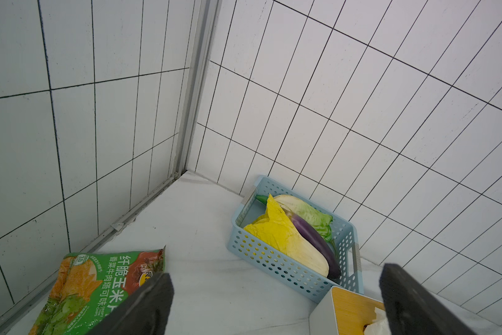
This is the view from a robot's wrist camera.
Q: If the image were mistakenly rotated a full 360 degrees, which side of centre would the green snack bag at [98, 280] land on, left or right?
A: left
Q: Suppose a toy car drives from the green snack bag at [98, 280] straight to the photo's right side. Does it have to cross the middle of the photo?
A: yes
